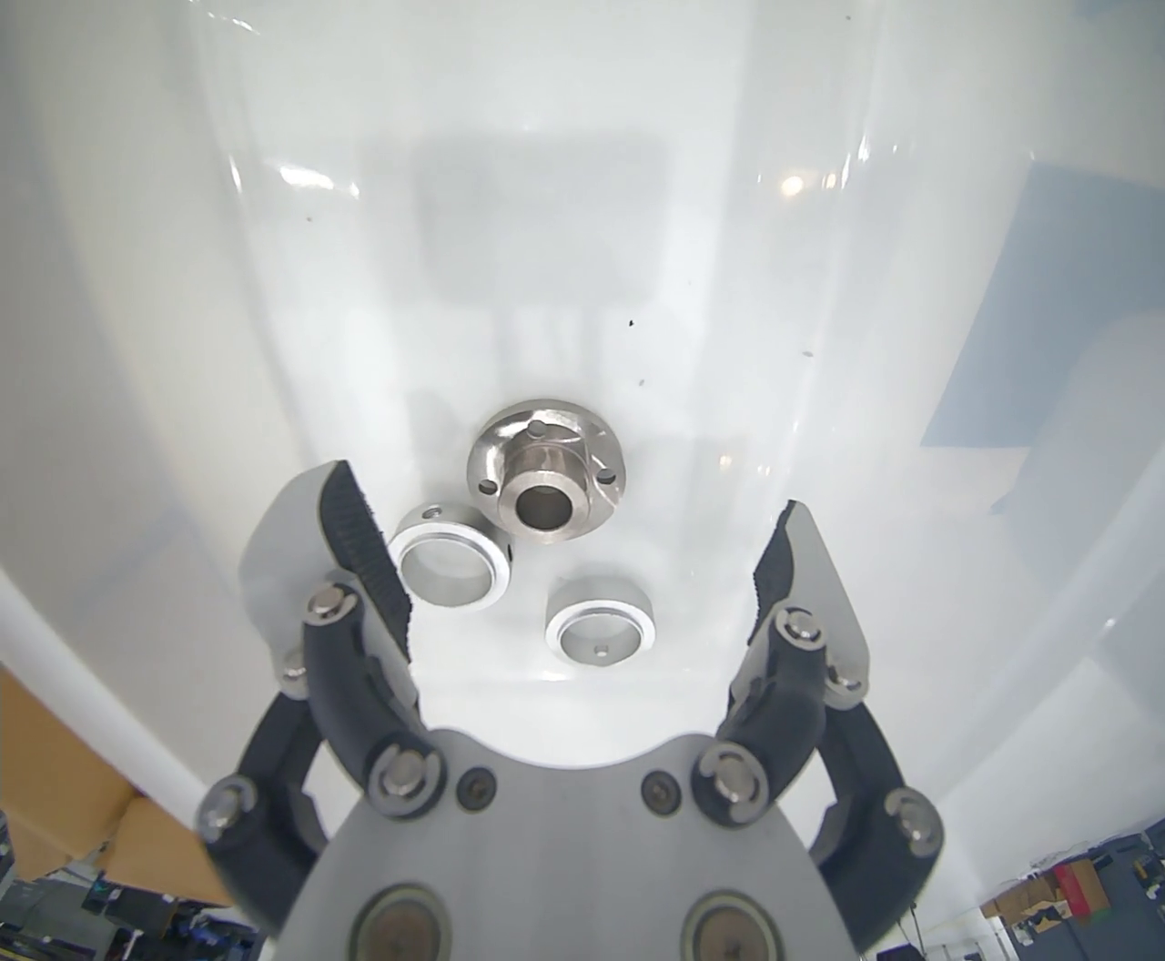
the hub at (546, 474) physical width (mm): 55
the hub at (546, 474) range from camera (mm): 133
